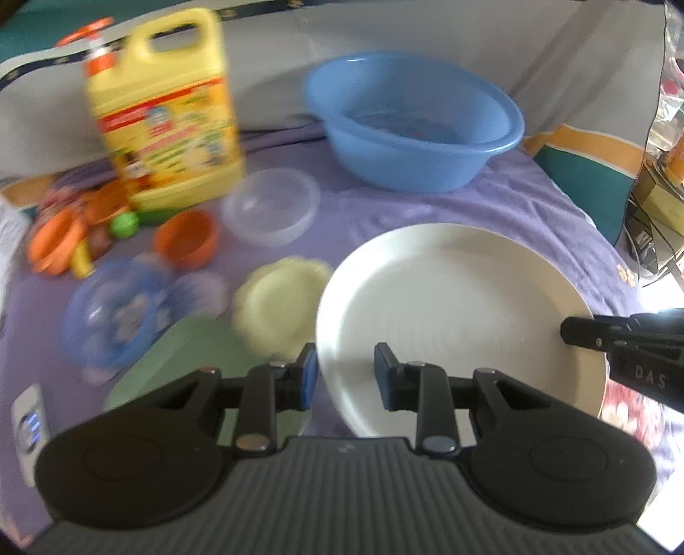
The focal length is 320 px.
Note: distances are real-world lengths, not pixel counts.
From the spot at (333, 200) to the spot at (198, 167) it is 6 inches.
Measured from the camera, the spot at (297, 226) is 11 inches away.
The direct distance between the spot at (340, 180) and the spot at (297, 226) works out to 5 inches.
The spot at (198, 167) appears at a camera distance of 12 inches.
The distance of the spot at (250, 257) from the spot at (520, 198) is about 13 inches.
The camera sees the spot at (520, 198) at a depth of 14 inches.
